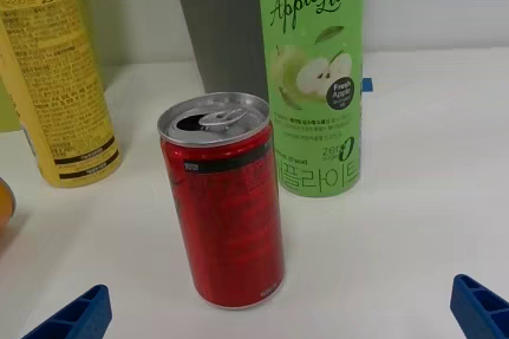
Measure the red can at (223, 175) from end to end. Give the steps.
True size ≈ 11.1 cm
Edges: (208, 95), (248, 305)
Size in pixels = sqrt((248 - 208)^2 + (305 - 95)^2) = 214 px
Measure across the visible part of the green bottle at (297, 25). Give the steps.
True size ≈ 5.9 cm
Edges: (262, 25), (360, 25)
Size in pixels = 360 - 262 = 98 px
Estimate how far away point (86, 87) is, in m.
0.337
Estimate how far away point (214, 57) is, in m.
0.436
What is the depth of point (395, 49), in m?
0.589
